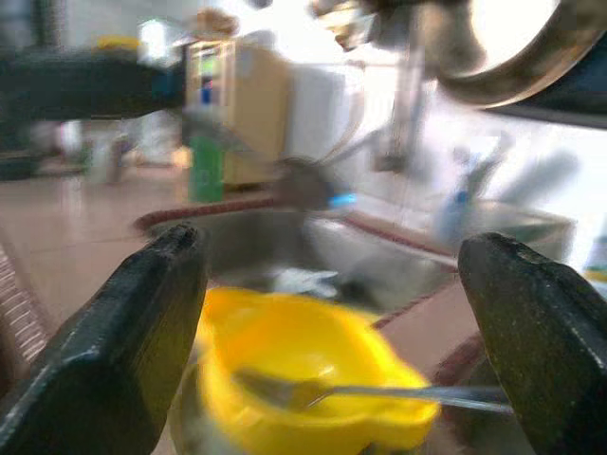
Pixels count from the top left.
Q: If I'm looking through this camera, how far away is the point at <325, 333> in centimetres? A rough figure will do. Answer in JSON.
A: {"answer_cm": 25}
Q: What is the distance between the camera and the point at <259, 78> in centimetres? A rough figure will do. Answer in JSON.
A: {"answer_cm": 76}
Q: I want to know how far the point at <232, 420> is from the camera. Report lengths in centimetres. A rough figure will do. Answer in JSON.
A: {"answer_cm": 18}
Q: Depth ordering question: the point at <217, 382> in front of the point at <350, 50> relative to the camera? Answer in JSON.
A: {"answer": true}
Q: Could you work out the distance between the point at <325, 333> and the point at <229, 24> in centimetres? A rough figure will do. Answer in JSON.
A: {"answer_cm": 78}
